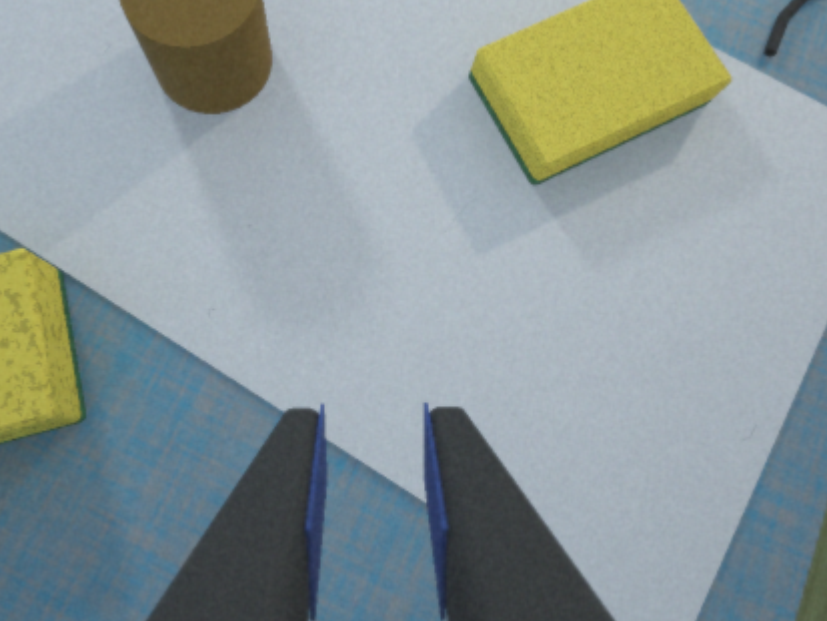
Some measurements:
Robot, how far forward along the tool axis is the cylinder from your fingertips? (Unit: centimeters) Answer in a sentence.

That'd be 18.6 cm.

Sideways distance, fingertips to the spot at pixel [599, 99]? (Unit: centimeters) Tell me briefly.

Maybe 9.9 cm right.

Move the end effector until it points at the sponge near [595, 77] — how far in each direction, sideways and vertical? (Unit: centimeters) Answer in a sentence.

Jog 9.8 cm right and 4.4 cm up.

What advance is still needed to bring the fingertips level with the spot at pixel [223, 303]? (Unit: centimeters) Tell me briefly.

About 17.9 cm, forward only.

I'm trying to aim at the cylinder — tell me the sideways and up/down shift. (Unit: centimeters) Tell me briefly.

Just 6.7 cm left and 6.9 cm up.

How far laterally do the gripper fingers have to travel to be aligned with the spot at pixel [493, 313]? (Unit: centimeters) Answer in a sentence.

That's 5.4 cm right.

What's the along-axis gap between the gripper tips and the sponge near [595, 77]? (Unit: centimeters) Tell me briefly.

21.8 cm along the approach axis.

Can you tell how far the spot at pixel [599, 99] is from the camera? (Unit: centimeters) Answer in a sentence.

The depth is 31.3 cm.

